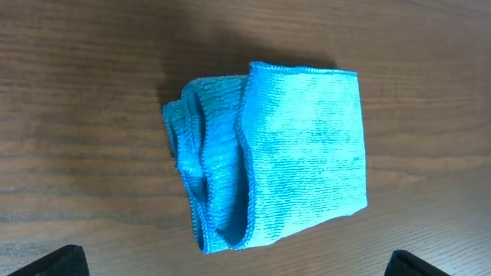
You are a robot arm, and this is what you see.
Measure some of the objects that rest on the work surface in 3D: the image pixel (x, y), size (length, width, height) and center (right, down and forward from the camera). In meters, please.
blue cloth: [266, 155], [0.153, 0.112, 0.055], [0.024, 0.011, 0.240] m

